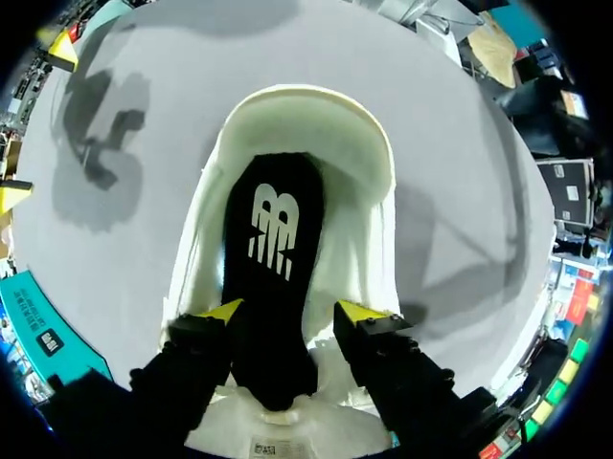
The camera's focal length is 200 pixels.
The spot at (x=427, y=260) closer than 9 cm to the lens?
No
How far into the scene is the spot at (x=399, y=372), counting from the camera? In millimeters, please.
50 mm
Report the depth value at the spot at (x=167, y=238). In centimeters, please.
15.2 cm
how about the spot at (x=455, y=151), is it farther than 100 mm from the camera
Yes
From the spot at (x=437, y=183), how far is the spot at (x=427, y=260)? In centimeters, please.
8.0 cm
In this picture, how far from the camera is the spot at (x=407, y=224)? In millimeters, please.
170 mm
